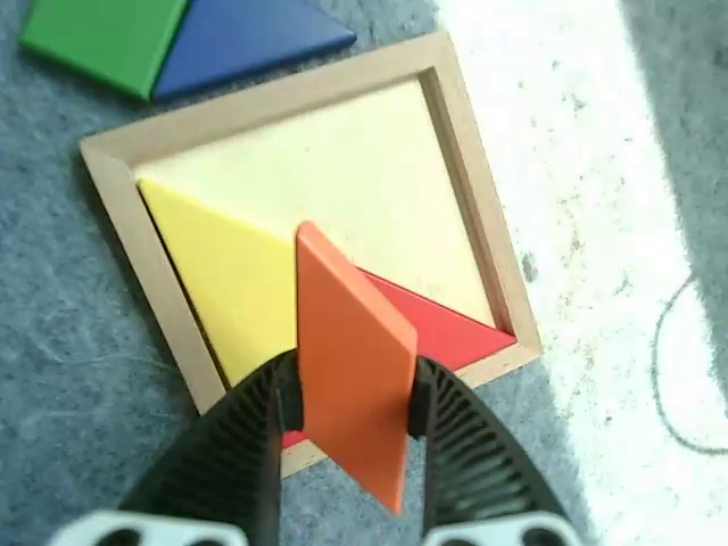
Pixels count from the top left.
Q1. I'm trying to figure out how much farther back pixel (364, 42) is than pixel (9, 123). Any idea, in centimeters? No need to be exact.
A1. roughly 3 centimeters

Q2. I'm trying to figure out how much farther back the red triangle @ (455, 334) is than the orange parallelogram @ (354, 364). Any idea, in centimeters? No need to be exact.
A2. roughly 7 centimeters

Q3. I'm trying to figure out how much farther back pixel (355, 488) is than the square wooden tray @ (115, 188). Any idea, in centimeters? No need to be exact.
A3. roughly 4 centimeters

